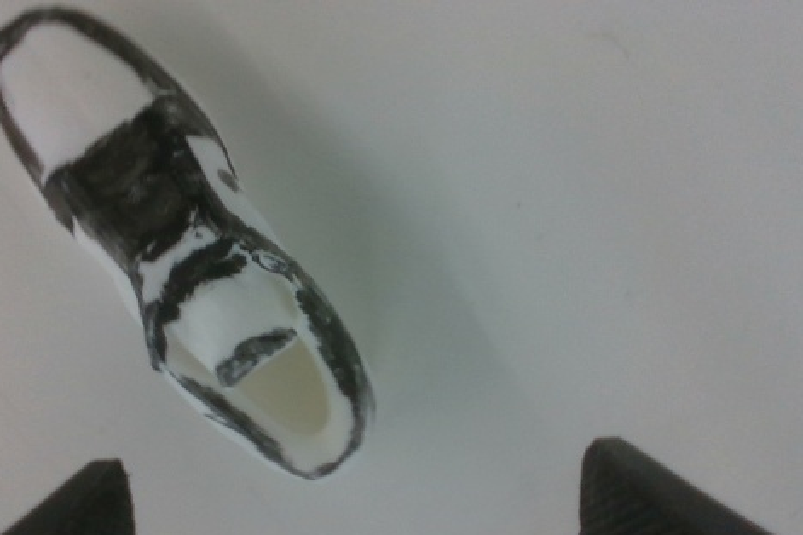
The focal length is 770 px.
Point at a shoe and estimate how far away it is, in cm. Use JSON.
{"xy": [181, 256], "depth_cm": 20.7}
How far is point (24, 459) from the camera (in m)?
0.267
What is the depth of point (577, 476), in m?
0.297
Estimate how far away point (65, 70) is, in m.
0.222
